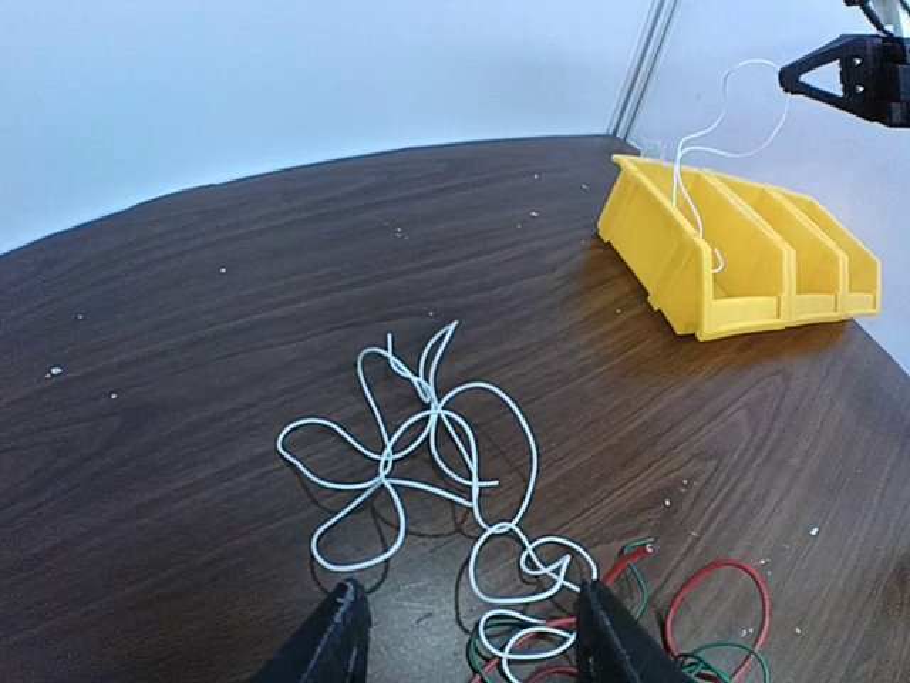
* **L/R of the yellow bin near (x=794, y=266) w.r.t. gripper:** right
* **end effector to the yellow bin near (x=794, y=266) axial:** 29.0 centimeters
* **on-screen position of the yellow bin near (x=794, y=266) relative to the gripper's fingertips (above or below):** above
